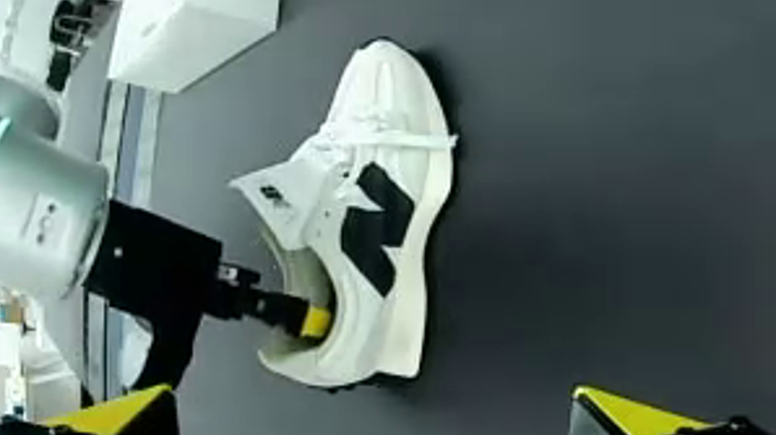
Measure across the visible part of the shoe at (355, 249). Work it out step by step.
Real size ≈ 23.1 cm
Edges: (334, 98), (374, 377)
Apparent size = √((374 − 334)² + (377 − 98)²) = 282 px
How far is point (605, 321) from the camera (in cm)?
32.2
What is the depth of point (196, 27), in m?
0.680
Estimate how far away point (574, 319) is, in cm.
34.0
